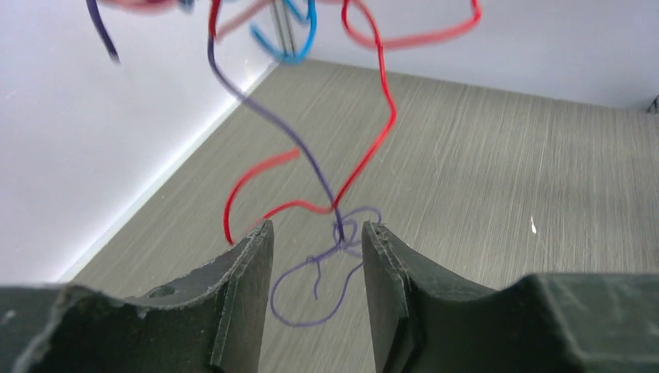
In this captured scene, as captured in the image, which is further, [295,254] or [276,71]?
[276,71]

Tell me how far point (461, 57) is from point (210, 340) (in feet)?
2.33

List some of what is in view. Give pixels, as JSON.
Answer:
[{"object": "purple strand", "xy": [329, 252]}, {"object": "red strand", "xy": [373, 148]}]

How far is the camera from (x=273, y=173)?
551 millimetres

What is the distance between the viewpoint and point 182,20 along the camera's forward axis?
0.56 metres

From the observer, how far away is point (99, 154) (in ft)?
1.62

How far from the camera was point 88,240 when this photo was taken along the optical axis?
1.663 feet

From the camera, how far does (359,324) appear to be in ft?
1.26

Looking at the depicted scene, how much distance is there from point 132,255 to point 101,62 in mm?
275

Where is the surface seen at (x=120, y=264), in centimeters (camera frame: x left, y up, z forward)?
(29.9, -11.1, 47.7)

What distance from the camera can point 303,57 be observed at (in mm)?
808

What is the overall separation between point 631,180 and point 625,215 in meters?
0.07

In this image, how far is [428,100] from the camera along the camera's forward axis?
2.040 ft

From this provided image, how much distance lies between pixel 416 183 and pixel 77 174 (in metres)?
0.49

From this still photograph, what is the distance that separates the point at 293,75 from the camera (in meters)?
0.73

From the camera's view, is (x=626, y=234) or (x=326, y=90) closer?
(x=626, y=234)

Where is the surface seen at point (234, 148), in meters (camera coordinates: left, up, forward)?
(0.171, 0.070, 0.603)

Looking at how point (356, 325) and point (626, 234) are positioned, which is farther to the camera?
point (626, 234)
